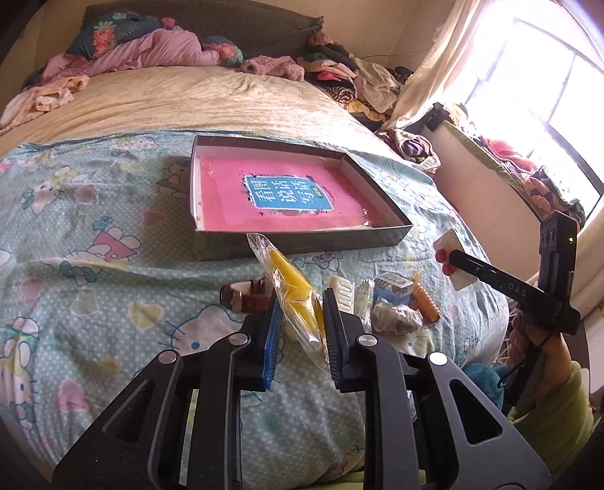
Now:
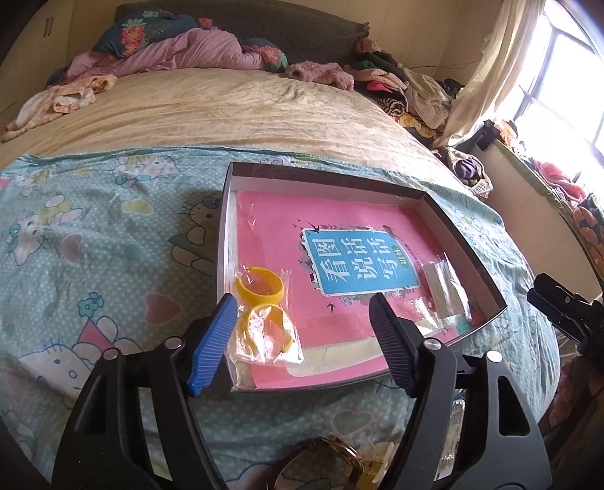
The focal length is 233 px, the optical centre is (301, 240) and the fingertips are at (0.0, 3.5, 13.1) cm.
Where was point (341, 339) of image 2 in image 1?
[266, 229]
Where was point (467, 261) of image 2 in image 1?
[379, 198]
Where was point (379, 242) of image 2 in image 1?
[301, 183]
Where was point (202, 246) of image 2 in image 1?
[178, 185]
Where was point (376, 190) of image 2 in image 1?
[303, 153]
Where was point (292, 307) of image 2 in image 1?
[234, 212]
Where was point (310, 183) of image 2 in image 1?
[252, 149]
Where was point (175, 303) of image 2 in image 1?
[161, 214]
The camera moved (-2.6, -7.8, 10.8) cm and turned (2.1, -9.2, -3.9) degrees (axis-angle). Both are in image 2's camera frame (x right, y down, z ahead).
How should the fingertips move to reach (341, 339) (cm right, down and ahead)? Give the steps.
Match in image 1: (266, 229)
Lens distortion: small
With the camera's turn undone = (266, 229) rotated by (-2.1, 9.2, 3.9) degrees = (304, 237)
Disparity in y = 237 - 339 = -102 px
Pixels from centre = 237 - 240 = -3 px
Depth = (focal length × move down - pixels from centre × move ahead) / disparity = (233 × (-7.8) - (-3) × 10.8) / (-102) = (-1817.4 - (-32.4)) / (-102) = -1785 / (-102) = 17.5 cm
Right of the camera ≈ 3.2 cm
Down from the camera ≈ 8.0 cm
From the fingertips = (right, down, depth) - fingertips = (3.2, 8.0, 17.5) - (0.0, 3.5, 13.1) = (3.2, 4.5, 4.4) cm
If I closed now, would that point be between the fingertips? no
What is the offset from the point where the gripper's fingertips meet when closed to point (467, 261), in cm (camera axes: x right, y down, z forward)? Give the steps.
Match in image 1: (379, 198)
Lens distortion: too large to triangulate
Depth ≈ 25.6 cm
Right of the camera ≈ 22.6 cm
Down from the camera ≈ 2.8 cm
From the fingertips = (right, down, depth) - fingertips = (22.6, 2.8, 25.6) - (0.0, 3.5, 13.1) = (22.6, -0.7, 12.5) cm
If I closed now, would that point be between the fingertips? no
